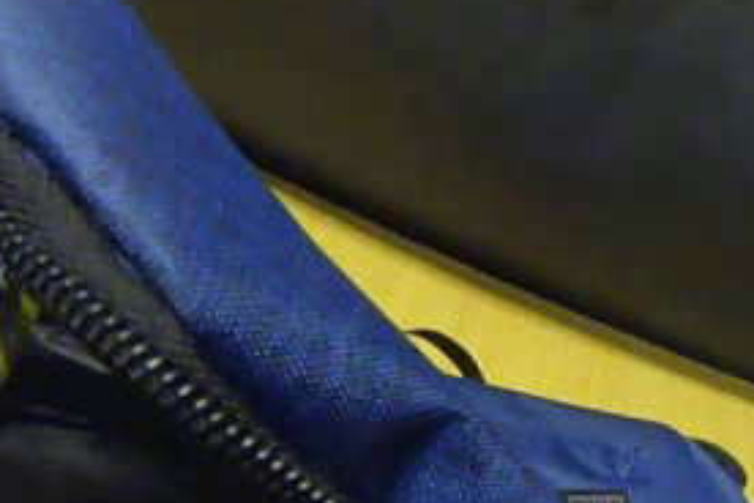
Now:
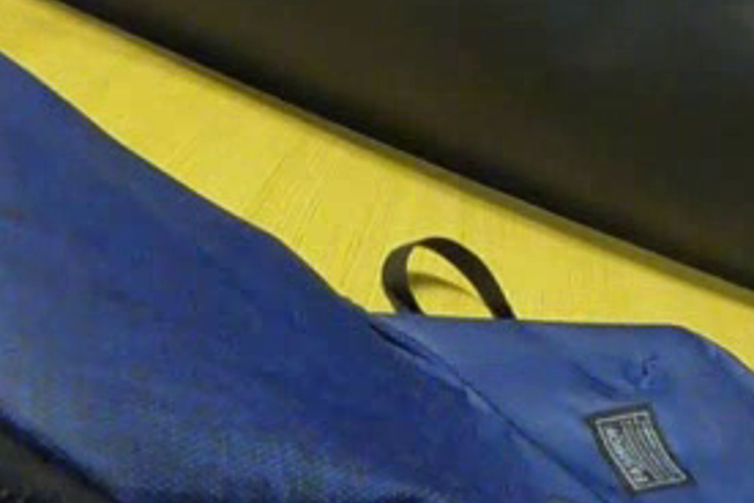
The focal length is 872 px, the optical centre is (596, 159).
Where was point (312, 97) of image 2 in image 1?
[317, 184]
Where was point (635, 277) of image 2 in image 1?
[634, 371]
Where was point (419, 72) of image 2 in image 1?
[420, 164]
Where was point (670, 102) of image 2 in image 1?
[672, 199]
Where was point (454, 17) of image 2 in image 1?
[453, 111]
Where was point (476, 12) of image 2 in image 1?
[475, 106]
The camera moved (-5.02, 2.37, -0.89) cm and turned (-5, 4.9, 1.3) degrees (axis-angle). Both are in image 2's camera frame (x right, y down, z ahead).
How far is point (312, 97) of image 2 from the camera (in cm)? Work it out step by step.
Same point in image 1: (317, 184)
Lens distortion: too large to triangulate
Depth by eye: about 58.8 cm
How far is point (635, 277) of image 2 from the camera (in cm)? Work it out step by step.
Same point in image 1: (634, 371)
Lens distortion: too large to triangulate
Depth by eye: about 62.1 cm
